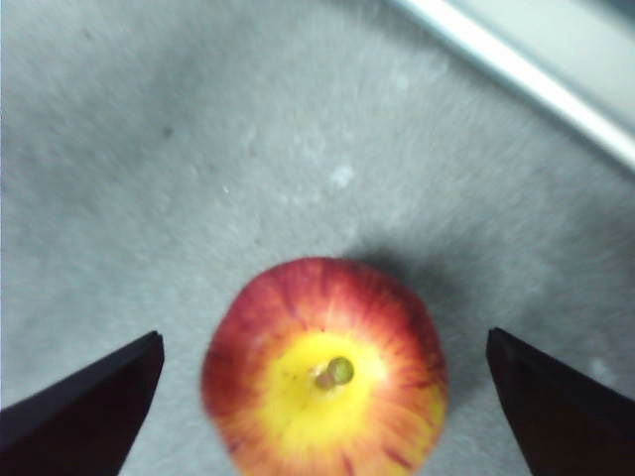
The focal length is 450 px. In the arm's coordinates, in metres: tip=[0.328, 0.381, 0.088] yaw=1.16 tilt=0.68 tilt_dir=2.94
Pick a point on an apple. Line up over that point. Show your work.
Apple: pixel (322, 379)
Spot straight below the gripper: (328, 344)
Gap right in the image ≈ 0.000 m
Gap up in the image ≈ -0.009 m
Image right, in the arm's axes = (cos(yaw), sin(yaw)) = (cos(1.16), sin(1.16)) = (0.399, 0.917)
Image up, in the arm's axes = (-sin(yaw), cos(yaw)) = (-0.917, 0.399)
Move = gap right * image right + gap up * image up = 0.000 * (0.399, 0.917) + (-0.009) * (-0.917, 0.399) = (0.008, -0.004) m
New position = tip + move = (0.328, 0.381) + (0.008, -0.004) = (0.336, 0.377) m
Length of the move = sqrt(0.008^2 + (-0.004)^2) = 0.009 m
Lined up already (within 0.02 m)? 0.009 < 0.02, so yes
